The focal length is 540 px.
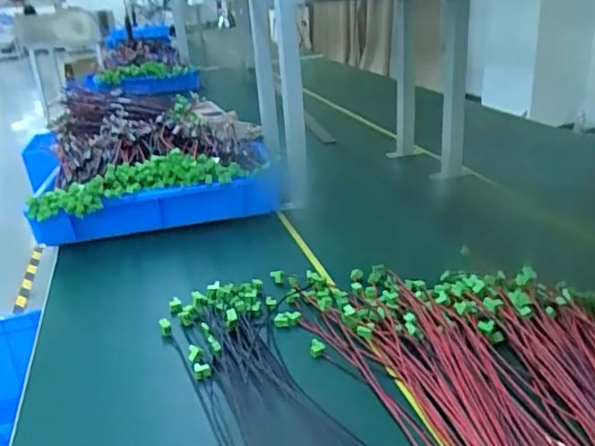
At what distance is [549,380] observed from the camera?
1.798 feet

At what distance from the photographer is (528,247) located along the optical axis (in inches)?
57.75

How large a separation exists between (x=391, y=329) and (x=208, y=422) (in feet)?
0.76

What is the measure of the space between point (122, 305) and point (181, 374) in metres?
0.28

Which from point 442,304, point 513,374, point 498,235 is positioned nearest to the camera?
point 513,374

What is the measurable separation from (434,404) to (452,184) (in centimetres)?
86.3

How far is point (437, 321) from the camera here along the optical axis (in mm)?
636

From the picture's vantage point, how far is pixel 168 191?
3.207 ft

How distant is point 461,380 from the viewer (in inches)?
21.78

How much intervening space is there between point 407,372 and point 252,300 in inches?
9.42

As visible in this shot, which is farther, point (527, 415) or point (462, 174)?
point (462, 174)

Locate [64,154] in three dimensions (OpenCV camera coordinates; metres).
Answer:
(-0.499, -0.147, 1.151)

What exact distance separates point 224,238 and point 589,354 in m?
0.61

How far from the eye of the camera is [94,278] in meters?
0.92

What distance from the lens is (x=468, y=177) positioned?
4.206 feet

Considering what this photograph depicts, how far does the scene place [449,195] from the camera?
4.468 feet

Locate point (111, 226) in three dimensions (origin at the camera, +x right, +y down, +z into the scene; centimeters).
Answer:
(-34.2, 0.6, 98.9)

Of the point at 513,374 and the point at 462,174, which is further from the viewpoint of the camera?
the point at 462,174

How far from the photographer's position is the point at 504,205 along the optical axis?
137.0cm

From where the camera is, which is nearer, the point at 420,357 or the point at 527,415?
the point at 527,415

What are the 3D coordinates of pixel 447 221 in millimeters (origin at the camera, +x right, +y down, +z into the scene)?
(407, -4, 1460)

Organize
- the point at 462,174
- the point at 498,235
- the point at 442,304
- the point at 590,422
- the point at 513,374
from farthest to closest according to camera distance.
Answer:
1. the point at 498,235
2. the point at 462,174
3. the point at 442,304
4. the point at 513,374
5. the point at 590,422

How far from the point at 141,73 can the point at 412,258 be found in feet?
5.64
